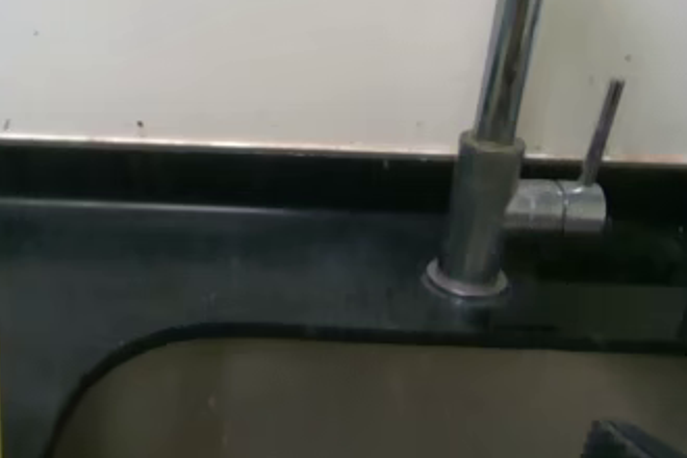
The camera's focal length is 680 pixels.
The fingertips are 6.7 inches off the counter.
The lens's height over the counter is 9.7 inches.
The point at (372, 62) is 4.4 inches above the counter.
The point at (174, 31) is 5.0 inches above the counter.
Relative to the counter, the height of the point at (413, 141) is 2.1 inches.
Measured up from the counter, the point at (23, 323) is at 0.0 inches.
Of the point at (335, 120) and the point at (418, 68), the point at (335, 120) is lower.
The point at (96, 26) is 5.1 inches above the counter.
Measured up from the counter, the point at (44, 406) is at 0.0 inches.
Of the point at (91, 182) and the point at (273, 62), the point at (273, 62) is higher.
